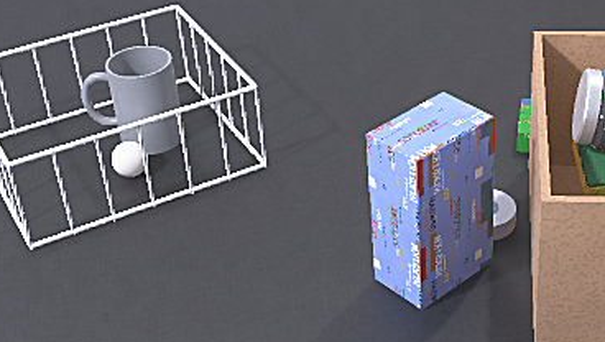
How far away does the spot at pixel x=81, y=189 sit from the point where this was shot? 127.9 cm.
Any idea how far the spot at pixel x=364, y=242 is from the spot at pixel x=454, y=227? 14.1 cm.
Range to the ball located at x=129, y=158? 126.5 cm.
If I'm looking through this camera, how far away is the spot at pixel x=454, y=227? 104.1 cm.
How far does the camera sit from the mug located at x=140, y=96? 128.1 cm.
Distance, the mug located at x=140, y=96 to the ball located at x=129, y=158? 7.4 cm.
